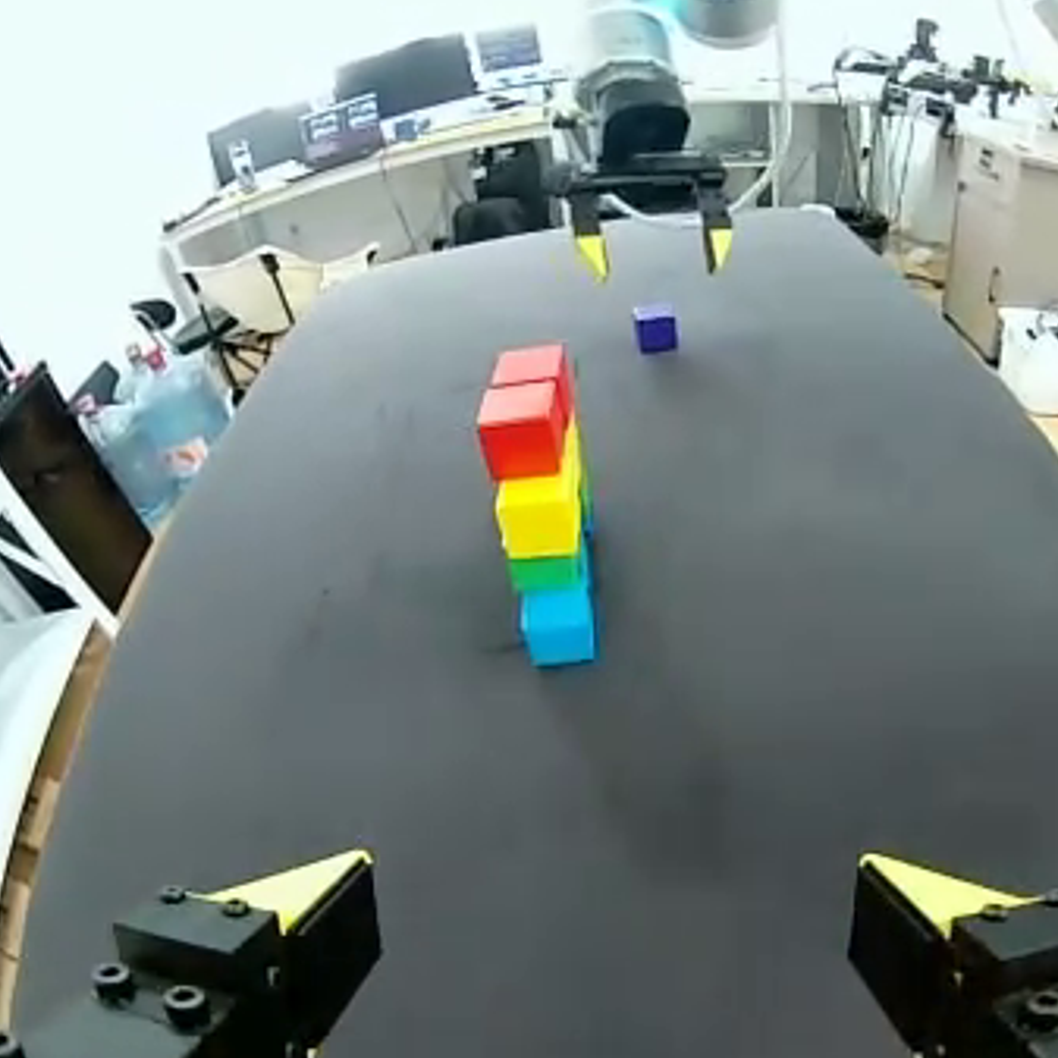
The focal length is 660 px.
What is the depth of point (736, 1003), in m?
0.214
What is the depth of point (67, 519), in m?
1.392
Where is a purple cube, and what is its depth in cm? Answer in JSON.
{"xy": [654, 318], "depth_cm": 48.1}
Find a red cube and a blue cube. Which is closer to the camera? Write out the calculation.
Red cube: pixel (522, 419), depth ≈ 25.1 cm
Blue cube: pixel (557, 616), depth ≈ 30.2 cm
Compare the depths: 25.1 < 30.2
Closer to the camera: red cube
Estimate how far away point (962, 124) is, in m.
1.427
